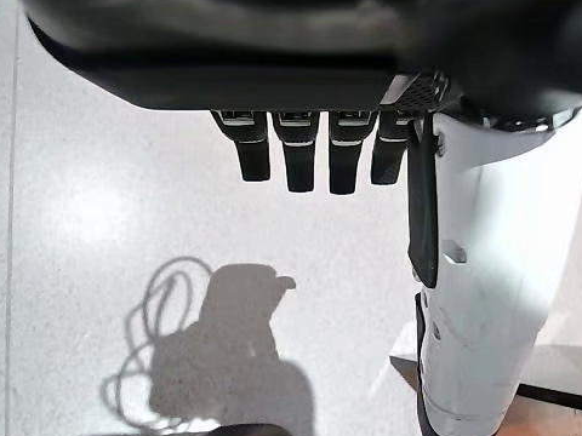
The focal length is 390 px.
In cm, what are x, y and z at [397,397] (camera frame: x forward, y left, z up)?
(50.7, -13.9, -23.5)

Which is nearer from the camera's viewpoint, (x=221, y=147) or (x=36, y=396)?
(x=36, y=396)

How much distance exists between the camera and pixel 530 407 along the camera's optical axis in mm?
516

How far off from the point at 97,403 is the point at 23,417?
7.3 centimetres

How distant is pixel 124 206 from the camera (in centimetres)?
57.0

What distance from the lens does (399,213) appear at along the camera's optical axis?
2.069ft

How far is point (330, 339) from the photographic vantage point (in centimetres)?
52.9

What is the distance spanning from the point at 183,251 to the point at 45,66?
37.9 cm

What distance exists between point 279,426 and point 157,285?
0.765ft

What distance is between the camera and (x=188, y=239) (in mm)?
563

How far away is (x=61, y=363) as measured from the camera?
0.482 meters

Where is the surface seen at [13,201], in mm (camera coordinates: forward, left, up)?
(553, 360, 22)

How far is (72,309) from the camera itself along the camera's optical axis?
507 mm

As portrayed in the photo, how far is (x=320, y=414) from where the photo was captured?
1.601 feet

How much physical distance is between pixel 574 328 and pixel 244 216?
0.533m

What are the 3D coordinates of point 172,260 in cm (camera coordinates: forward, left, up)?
(54.7, 15.7, -5.8)

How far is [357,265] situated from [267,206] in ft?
0.532

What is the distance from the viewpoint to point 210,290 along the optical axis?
0.537 meters

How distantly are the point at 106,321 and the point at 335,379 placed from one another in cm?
29.3
